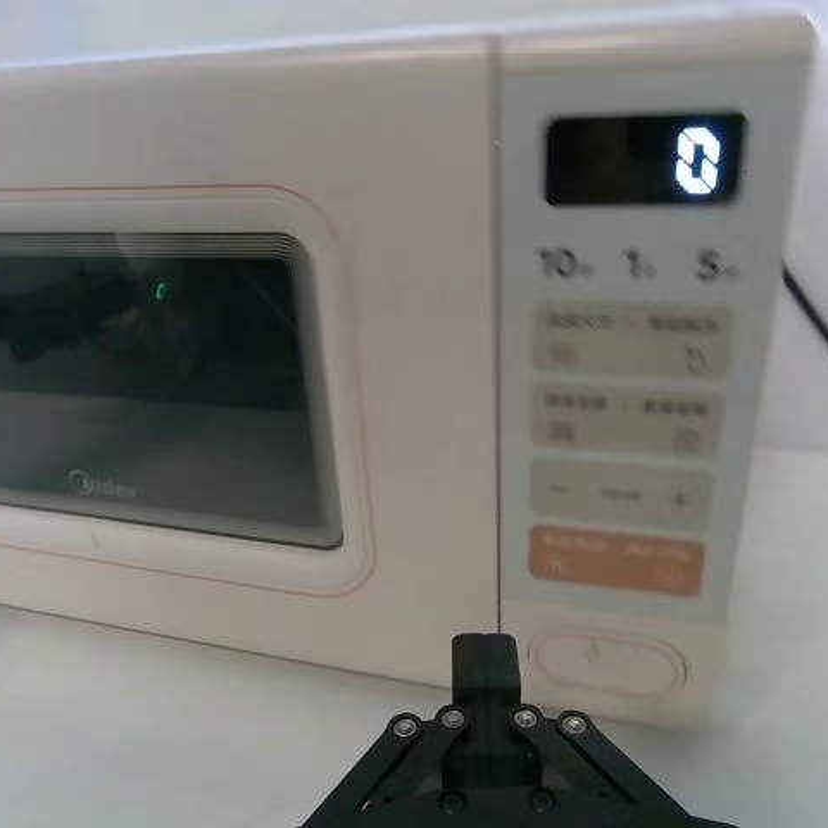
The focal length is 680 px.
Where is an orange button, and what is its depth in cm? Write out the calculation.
Pixel: (614, 563)
Opposite edges: (531, 551), (702, 569)
Span in pixels = sqrt((702 - 531)**2 + (569 - 551)**2) = 172 px
Real span ~ 5.8 cm
Distance = focal length * real span / span in pixels = 680 * 5.8 / 172 = 22.9 cm
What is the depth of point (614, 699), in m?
0.268
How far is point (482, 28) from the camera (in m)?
0.178
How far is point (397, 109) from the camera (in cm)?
19.0
